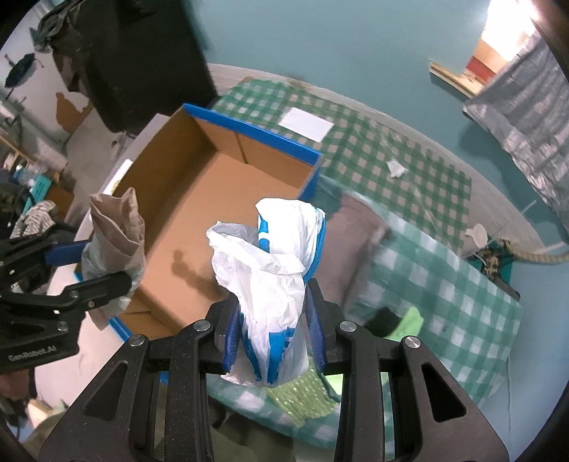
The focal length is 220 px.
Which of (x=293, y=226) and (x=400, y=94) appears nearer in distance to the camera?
(x=293, y=226)

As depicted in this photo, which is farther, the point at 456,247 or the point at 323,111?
the point at 323,111

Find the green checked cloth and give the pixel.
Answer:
(462,302)

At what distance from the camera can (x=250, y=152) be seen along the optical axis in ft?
1.03

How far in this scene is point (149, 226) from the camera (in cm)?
34.1

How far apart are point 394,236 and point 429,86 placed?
0.61 meters

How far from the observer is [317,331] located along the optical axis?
81 millimetres

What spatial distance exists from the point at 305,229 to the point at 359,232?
17.2cm

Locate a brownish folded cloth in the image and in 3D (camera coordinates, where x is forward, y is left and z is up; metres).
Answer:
(356, 249), at (0.258, -0.100, -0.024)

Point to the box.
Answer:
(221, 185)

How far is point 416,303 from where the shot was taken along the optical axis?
0.904 ft

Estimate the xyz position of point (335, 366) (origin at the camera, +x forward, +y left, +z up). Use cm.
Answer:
(6.4, -2.1, -4.8)

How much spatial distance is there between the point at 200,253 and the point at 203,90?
1124 millimetres

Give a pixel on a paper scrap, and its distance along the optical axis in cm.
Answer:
[397, 167], 69.1 cm

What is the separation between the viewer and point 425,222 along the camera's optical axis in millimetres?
642

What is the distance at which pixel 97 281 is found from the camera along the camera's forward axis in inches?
4.12

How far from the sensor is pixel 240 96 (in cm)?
85.4

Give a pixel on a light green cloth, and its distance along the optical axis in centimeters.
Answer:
[409,320], 24.6 centimeters

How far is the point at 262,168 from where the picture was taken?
1.114 feet

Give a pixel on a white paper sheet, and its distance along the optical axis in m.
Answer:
(306, 124), 0.786 m

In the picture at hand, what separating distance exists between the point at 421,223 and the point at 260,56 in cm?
94.4

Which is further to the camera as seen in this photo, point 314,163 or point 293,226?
point 314,163

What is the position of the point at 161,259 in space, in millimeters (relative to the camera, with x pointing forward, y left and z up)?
(324, 187, -49)
